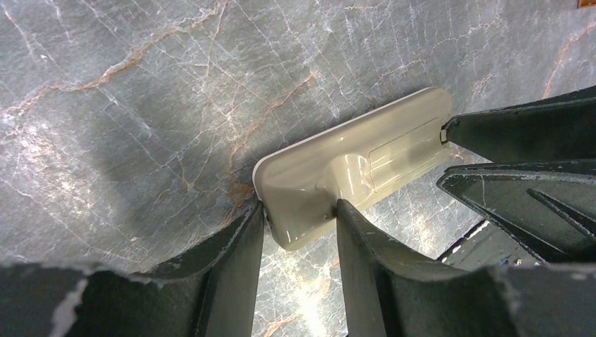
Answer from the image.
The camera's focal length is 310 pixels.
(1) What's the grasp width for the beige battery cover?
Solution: Around 1.8in.
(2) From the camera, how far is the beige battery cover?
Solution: Around 6.0in.
